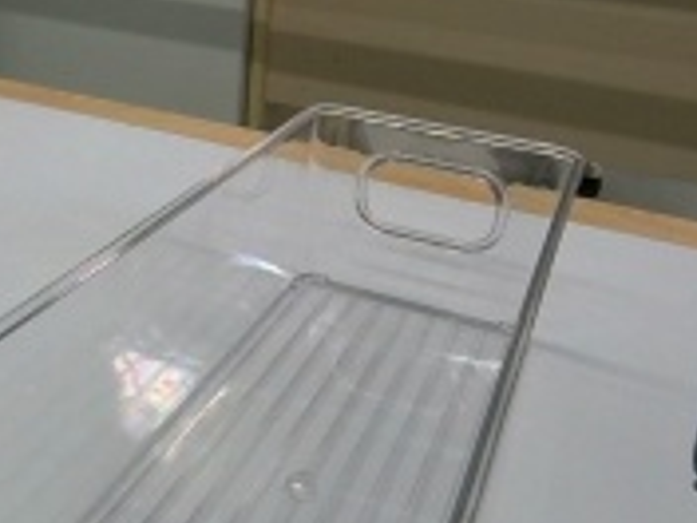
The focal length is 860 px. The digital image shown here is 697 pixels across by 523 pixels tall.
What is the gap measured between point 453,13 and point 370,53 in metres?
0.16

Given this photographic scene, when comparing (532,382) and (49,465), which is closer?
(49,465)

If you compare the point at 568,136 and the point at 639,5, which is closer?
the point at 639,5

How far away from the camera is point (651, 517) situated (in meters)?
0.25

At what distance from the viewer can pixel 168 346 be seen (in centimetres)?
24.9

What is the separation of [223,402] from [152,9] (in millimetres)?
1451

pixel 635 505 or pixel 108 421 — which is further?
pixel 635 505

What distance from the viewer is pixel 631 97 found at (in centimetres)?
142.1

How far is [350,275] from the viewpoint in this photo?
0.35m

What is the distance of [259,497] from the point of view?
234 mm

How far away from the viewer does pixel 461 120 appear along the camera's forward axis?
1.52 metres

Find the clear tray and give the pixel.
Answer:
(314, 418)

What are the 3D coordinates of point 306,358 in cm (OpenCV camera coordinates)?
(-1.5, 3.3, 29.9)

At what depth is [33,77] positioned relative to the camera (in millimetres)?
1712

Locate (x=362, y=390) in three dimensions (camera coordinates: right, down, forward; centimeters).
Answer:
(0.3, 4.2, 28.7)

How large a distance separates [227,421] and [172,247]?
0.06 meters

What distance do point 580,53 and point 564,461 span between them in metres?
1.25

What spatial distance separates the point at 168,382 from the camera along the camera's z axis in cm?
25.5
